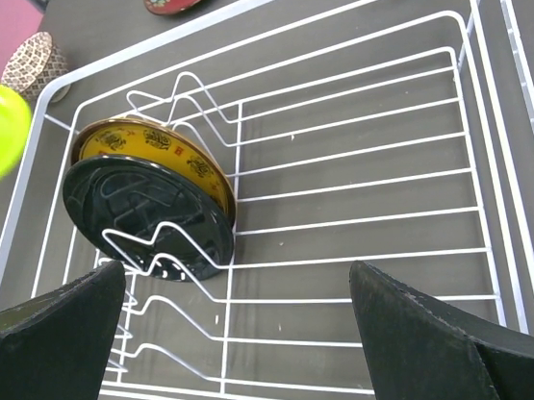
The left-right offset of the plate at 144,139 with respect to the end effector is 7.6 centimetres left.
To line the gripper up with the dish rack at 268,367, it needs to move 2.2 centimetres right.
The gripper's remaining advance to be level with the plate at 144,139 is 15.9 centimetres.
